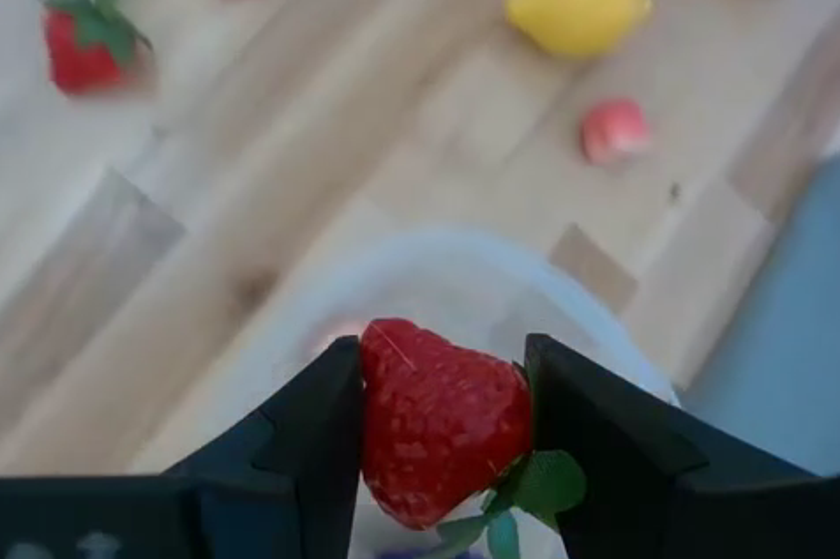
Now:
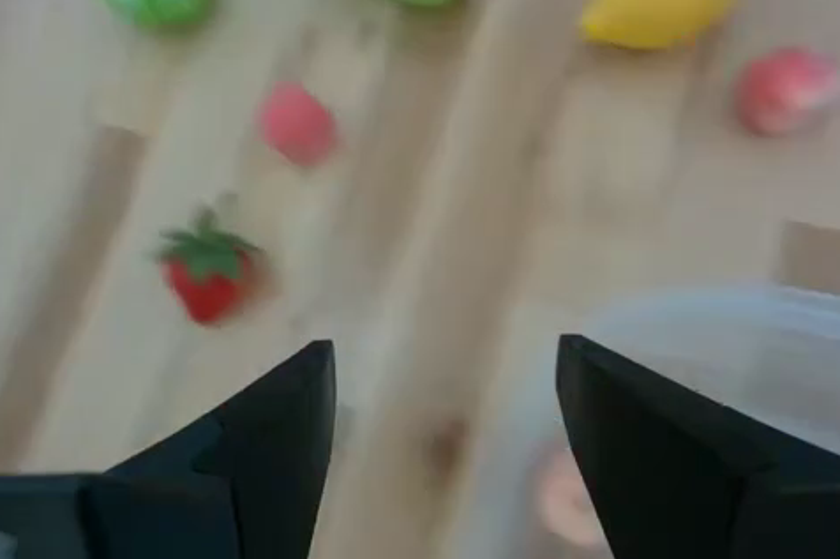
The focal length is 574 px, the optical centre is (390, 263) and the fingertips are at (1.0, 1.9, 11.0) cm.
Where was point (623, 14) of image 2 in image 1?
[540, 12]
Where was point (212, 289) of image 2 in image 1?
[92, 59]
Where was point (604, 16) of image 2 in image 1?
[526, 5]
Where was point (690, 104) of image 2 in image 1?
[552, 109]
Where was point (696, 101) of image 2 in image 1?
[557, 108]
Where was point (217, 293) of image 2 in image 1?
[96, 66]
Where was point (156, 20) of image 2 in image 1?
out of view
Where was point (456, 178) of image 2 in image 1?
[353, 76]
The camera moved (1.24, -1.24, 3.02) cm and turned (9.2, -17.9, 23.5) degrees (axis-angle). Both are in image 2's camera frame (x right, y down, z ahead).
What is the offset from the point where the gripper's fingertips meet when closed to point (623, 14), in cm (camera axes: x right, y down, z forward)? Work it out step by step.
In image 1: (540, 12)
Lens distortion: small
Without the rotation = (540, 12) rotated by (-9.2, 17.9, -23.5) degrees = (626, 17)
Disparity in x = 626 - 623 = 3 px, too small to triangulate
Depth by eye: about 20.8 cm
Right of the camera = (x - centre x) * depth / focal length = (623 - 390) * 20.8 / 574 = 8.4 cm
Down from the camera = (y - centre y) * depth / focal length = (14 - 263) * 20.8 / 574 = -9.0 cm
From the fingertips = (right, down, depth) - fingertips = (8.4, -9.0, 20.8) - (1.0, 1.9, 11.0) = (7.4, -10.9, 9.8) cm
Between the fingers? no
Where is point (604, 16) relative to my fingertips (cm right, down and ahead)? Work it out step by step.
In image 1: (526, 5)
Lens distortion: small
Without the rotation = (526, 5) rotated by (-9.2, 17.9, -23.5) degrees = (609, 18)
Disparity in x = 609 - 604 = 5 px, too small to triangulate
Depth by eye: about 21.1 cm
Right of the camera = (x - centre x) * depth / focal length = (604 - 390) * 21.1 / 574 = 7.9 cm
Down from the camera = (y - centre y) * depth / focal length = (16 - 263) * 21.1 / 574 = -9.1 cm
From the fingertips = (right, down, depth) - fingertips = (7.9, -9.1, 21.1) - (1.0, 1.9, 11.0) = (6.9, -11.0, 10.1) cm
Between the fingers? no
